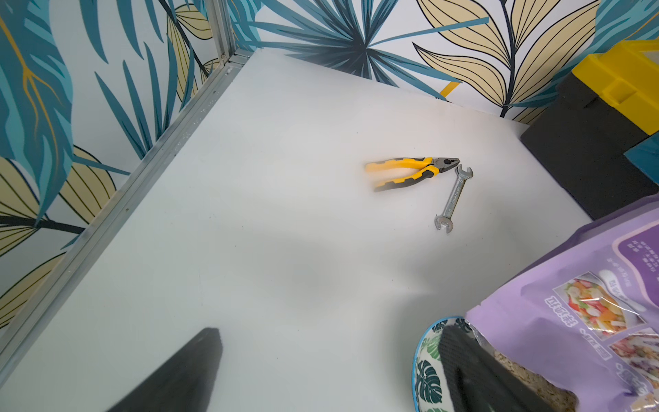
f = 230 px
Query: Would a depth camera at this viewpoint give the steel wrench located at <442, 220> a greater depth reading than the lilac pouch located at <570, 319>?
Result: yes
Query: Answer false or true: in the wrist camera view, the gripper is to the right of the steel wrench located at <442, 220>.
Result: false
Query: Is it false that the lilac pouch located at <570, 319> sits left of the photo's centre?
Result: yes
Query: If the steel wrench located at <442, 220> were moved to exactly where the lilac pouch located at <570, 319> is, would it look smaller in the photo?
Result: no
